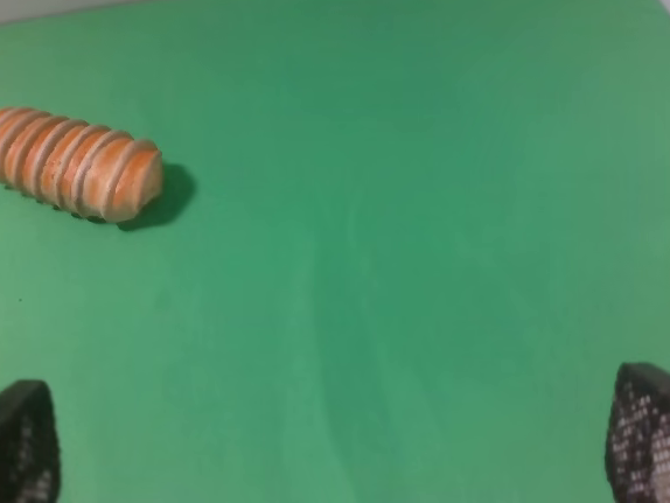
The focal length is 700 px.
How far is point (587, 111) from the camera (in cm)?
48.7
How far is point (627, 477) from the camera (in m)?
0.11
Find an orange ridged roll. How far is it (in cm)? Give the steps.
Location: (90, 170)
Edges: (52, 203), (78, 120)
Size in the image = sqrt((78 - 52)^2 + (203 - 120)^2) = 87 px
Physical size ≈ 5.9 cm
Distance from the camera = focal length * physical size / size in the image = 700 * 5.9 / 87 = 47.5 cm
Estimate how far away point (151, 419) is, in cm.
37.3
